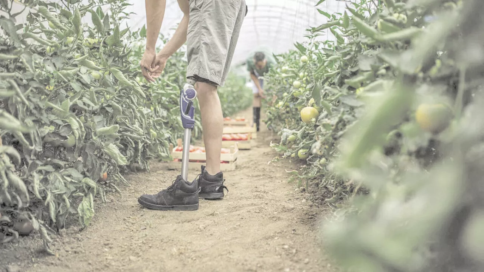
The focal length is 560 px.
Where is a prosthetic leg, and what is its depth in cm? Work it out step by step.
Location: (187, 122)
Edges: (184, 180), (189, 79)
Size in the image = √((189 − 184)² + (180 − 79)²) = 101 px
Actual size ≈ 48.7 cm
Distance = focal length × actual size ÷ size in the image = 560 × 48.7 ÷ 101 = 270.0 cm
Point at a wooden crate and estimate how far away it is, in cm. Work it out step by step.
Location: (202, 158)
Edges: (168, 163), (236, 158)
Size in the image = √((236 − 168)² + (163 − 158)²) = 68 px
Actual size ≈ 45.4 cm
Distance = focal length × actual size ÷ size in the image = 560 × 45.4 ÷ 68 = 373.9 cm
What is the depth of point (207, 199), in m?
2.879
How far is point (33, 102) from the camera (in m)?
2.118
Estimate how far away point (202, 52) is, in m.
2.669
